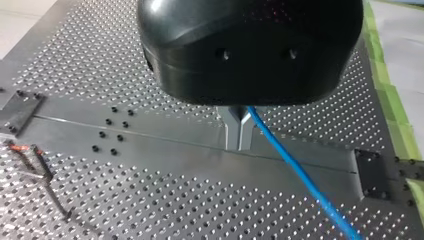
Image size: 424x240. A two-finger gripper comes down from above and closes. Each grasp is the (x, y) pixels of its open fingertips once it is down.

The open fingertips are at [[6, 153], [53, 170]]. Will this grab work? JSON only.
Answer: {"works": true}

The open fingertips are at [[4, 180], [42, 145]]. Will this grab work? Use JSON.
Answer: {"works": true}

